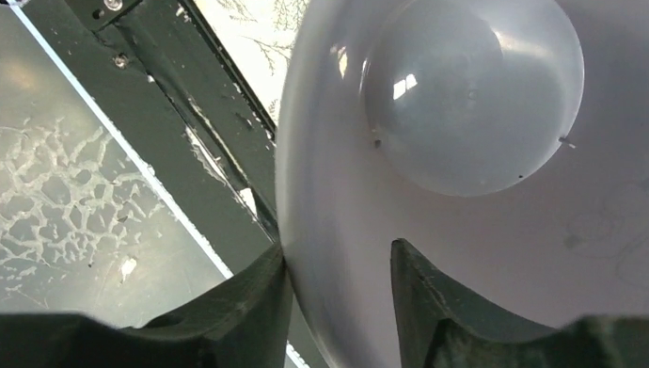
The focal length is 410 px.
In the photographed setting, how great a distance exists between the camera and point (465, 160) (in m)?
0.21

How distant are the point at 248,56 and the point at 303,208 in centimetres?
28.8

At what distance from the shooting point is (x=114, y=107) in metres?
0.39

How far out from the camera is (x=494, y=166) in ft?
0.69

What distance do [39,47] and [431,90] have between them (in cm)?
36.3

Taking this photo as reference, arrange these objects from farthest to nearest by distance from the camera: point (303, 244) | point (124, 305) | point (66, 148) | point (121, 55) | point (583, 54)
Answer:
point (124, 305)
point (66, 148)
point (121, 55)
point (583, 54)
point (303, 244)

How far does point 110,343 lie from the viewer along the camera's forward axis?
39 mm

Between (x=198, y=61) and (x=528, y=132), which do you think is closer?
(x=528, y=132)

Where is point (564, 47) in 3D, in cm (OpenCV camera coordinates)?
(12.0, -6.8, 19.6)

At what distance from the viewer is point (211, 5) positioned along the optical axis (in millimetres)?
361

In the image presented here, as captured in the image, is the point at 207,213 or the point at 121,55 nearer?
the point at 121,55

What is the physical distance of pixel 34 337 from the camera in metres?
0.03

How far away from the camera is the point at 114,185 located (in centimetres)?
41.3

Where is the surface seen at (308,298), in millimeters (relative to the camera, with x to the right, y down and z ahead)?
(-5, 34, 120)

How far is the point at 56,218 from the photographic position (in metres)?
0.43

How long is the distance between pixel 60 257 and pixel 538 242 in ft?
1.51

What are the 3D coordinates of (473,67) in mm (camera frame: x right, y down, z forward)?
(75, -58, 200)

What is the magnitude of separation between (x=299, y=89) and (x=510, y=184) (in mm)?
148

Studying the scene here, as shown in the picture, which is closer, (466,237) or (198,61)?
(466,237)

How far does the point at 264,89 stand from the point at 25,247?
0.31m

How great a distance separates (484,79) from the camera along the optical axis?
0.20 metres

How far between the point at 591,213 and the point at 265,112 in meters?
0.29

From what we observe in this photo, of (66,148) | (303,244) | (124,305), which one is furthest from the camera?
(124,305)
